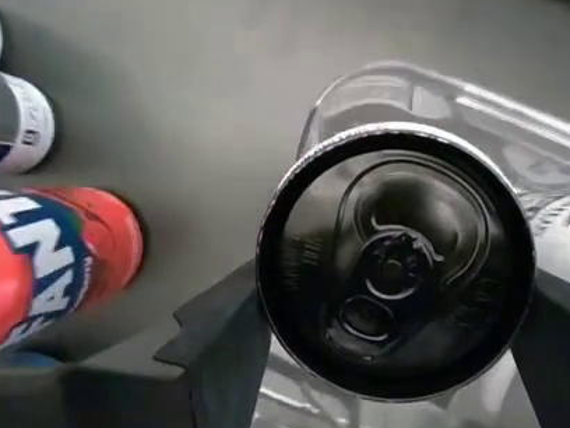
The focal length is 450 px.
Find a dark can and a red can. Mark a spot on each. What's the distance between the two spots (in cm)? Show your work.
Dark can: at (396, 242), depth: about 9.1 cm
Red can: at (14, 256), depth: about 16.2 cm
Gap in the image plane: about 13.0 cm
Depth gap = 16.2 - 9.1 = 7.1 cm
Straight-line distance = sqrt(gap in the image plane^2 + depth gap^2) = sqrt(13.0^2 + 7.1^2) = 14.8 cm
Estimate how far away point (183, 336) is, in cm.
6.6
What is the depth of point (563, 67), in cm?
26.5
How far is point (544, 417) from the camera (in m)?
0.086
